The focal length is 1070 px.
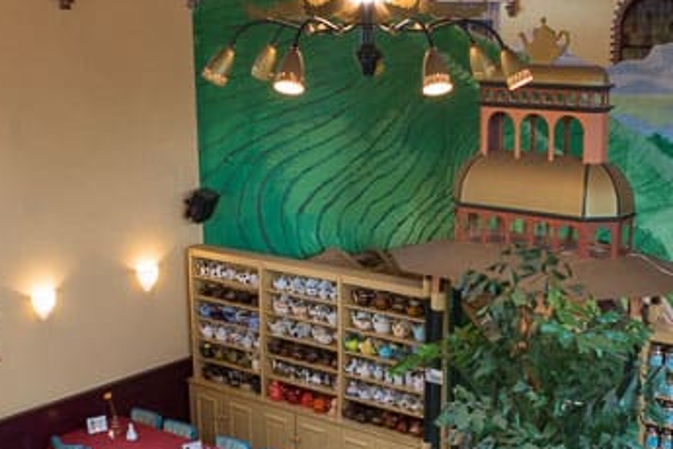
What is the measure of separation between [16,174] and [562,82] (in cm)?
513

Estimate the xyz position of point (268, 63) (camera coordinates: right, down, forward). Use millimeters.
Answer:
(-404, -959, 6550)

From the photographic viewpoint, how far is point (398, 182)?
34.1 ft

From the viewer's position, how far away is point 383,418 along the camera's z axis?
33.5 ft

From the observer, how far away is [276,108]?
1114 cm

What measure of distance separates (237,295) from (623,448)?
5769 millimetres

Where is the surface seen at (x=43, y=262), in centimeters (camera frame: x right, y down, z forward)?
(-276, 37, 1030)

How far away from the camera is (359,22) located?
575 centimetres

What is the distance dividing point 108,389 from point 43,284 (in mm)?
1332

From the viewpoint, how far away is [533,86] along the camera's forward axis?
7.78 meters

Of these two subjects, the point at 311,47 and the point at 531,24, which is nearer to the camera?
the point at 311,47

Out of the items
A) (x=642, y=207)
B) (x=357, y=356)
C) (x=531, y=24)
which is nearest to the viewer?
(x=642, y=207)

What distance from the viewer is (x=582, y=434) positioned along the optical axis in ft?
20.8

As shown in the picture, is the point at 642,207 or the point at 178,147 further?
the point at 178,147

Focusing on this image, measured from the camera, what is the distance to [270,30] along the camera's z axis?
439 inches

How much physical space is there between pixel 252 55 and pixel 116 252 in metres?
2.46

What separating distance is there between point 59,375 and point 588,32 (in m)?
8.58

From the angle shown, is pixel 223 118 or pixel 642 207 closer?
pixel 642 207

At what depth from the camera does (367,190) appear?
34.9 feet

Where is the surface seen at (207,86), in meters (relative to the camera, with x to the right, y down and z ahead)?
(-1.34, -1.43, 11.45)

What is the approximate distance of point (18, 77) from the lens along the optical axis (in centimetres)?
992

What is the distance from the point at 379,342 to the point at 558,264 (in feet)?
11.5

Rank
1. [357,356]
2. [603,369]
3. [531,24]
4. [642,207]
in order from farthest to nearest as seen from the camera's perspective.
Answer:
[531,24]
[357,356]
[642,207]
[603,369]
